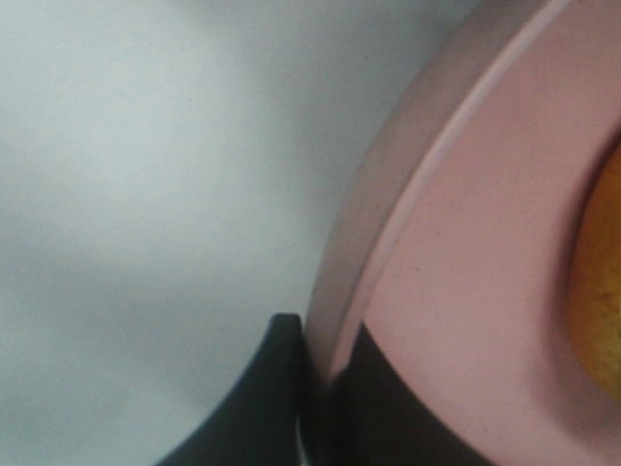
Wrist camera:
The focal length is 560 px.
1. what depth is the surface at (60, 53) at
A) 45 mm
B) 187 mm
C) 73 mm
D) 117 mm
B)
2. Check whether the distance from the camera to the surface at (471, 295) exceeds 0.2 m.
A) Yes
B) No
B)
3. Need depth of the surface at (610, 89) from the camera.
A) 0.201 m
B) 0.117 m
B)
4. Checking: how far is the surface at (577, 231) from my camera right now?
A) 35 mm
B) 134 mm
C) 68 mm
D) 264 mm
B)
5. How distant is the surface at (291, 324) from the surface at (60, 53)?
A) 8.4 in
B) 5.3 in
B)
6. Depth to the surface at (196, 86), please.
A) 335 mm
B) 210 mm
B)
